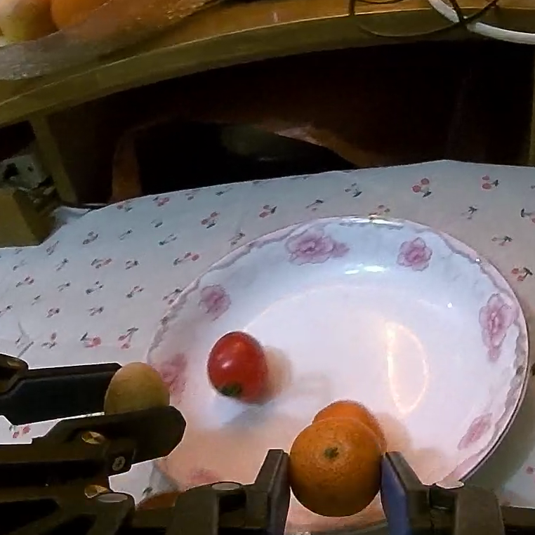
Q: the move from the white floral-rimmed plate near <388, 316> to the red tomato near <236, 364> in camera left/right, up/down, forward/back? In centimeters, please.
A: 7.2 centimeters to the left, 2.3 centimeters down, 3.1 centimeters back.
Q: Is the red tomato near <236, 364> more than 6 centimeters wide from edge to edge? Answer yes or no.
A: No.
